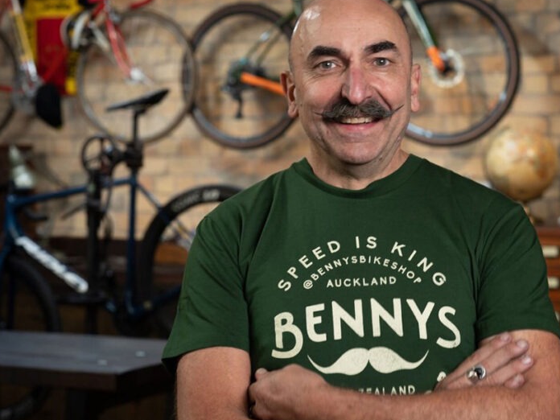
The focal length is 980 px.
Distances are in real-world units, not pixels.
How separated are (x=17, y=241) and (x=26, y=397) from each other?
0.79 m

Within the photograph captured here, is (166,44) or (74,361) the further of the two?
(166,44)

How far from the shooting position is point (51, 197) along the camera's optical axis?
5.07 metres

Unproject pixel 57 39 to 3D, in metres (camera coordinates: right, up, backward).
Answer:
(-1.27, 0.97, -5.66)

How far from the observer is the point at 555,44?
4.88 metres

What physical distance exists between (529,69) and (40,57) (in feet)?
9.04

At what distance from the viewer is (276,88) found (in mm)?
5098

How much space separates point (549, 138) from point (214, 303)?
354 cm

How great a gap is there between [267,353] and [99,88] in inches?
168

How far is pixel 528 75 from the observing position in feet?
16.1

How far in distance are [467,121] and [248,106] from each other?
1.21 m

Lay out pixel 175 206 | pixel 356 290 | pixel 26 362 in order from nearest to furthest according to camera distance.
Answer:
pixel 356 290 < pixel 26 362 < pixel 175 206

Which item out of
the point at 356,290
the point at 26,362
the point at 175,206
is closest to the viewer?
the point at 356,290

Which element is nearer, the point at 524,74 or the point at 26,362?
the point at 26,362

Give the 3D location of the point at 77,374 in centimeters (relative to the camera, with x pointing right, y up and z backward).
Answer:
(-56, -45, -272)

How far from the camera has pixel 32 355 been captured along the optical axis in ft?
9.92

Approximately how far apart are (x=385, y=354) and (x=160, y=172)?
4078 millimetres

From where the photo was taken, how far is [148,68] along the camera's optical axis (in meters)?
5.57

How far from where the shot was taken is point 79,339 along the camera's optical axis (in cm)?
342

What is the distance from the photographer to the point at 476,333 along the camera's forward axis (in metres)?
1.66

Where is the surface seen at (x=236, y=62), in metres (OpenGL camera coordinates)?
(-0.23, 0.78, -5.21)

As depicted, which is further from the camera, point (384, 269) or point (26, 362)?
point (26, 362)

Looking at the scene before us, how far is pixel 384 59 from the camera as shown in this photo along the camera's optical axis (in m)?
1.73
